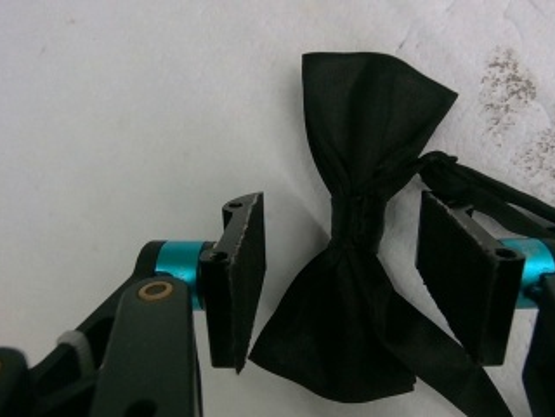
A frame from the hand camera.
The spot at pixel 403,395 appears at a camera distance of 9.3 centimetres.
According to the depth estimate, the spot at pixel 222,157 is 12.7 centimetres from the camera.
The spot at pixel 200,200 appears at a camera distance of 12.7 centimetres.
